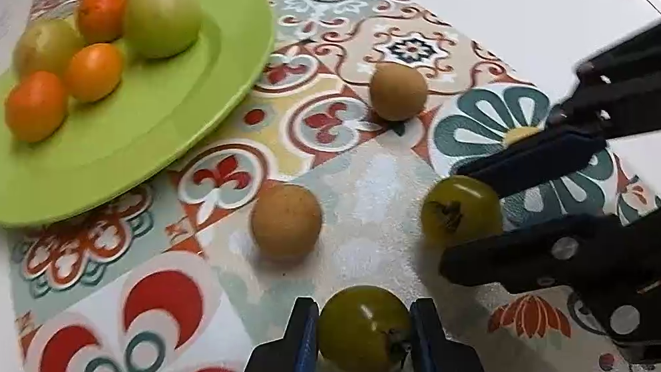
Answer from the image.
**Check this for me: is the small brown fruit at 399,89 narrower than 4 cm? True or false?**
true

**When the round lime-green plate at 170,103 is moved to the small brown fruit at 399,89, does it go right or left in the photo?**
right

